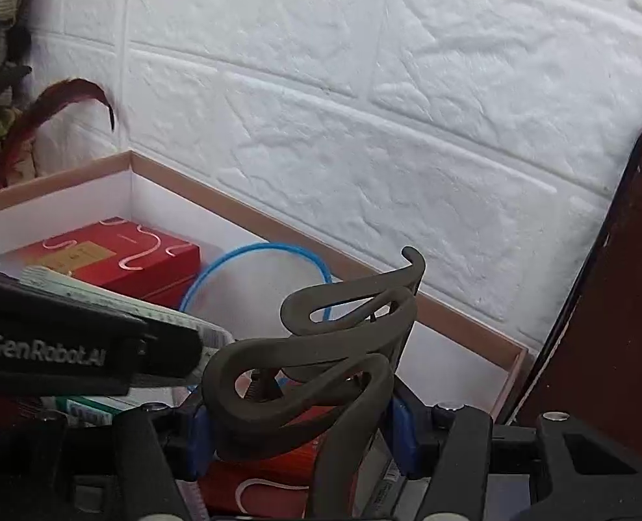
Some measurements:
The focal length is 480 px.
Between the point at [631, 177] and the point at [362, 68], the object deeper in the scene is the point at [362, 68].
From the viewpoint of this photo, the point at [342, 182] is 24.5 centimetres away.
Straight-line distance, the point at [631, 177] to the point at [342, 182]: 14.1 centimetres.
